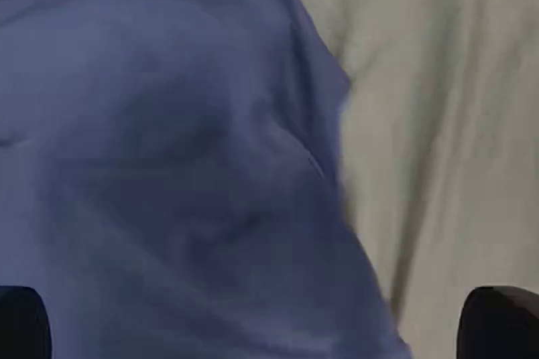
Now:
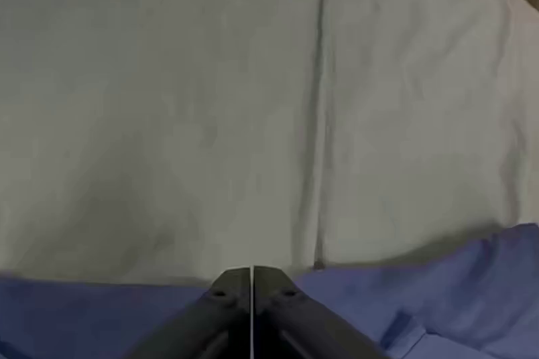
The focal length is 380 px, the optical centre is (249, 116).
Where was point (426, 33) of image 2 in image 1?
out of view
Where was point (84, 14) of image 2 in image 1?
out of view
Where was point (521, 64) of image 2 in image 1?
out of view
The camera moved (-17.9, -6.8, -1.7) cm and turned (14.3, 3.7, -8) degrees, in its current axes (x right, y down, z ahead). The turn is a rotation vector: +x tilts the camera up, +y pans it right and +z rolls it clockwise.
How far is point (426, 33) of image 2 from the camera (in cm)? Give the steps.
In image 1: out of view, so can't triangulate
Depth ≈ 43.6 cm
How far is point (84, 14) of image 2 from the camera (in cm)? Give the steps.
In image 1: out of view, so can't triangulate
Depth ≈ 47.2 cm
